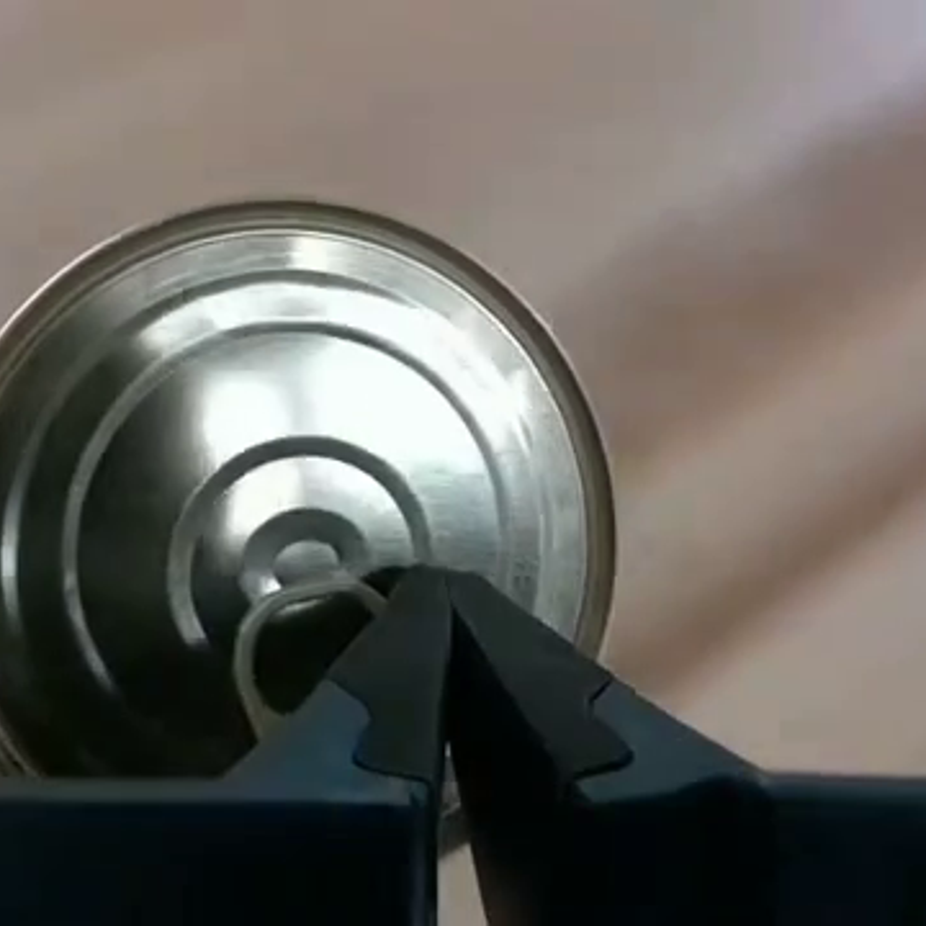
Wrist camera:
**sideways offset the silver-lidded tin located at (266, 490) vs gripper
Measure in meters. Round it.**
left by 0.03

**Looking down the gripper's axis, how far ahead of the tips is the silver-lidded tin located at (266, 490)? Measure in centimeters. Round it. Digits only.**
2

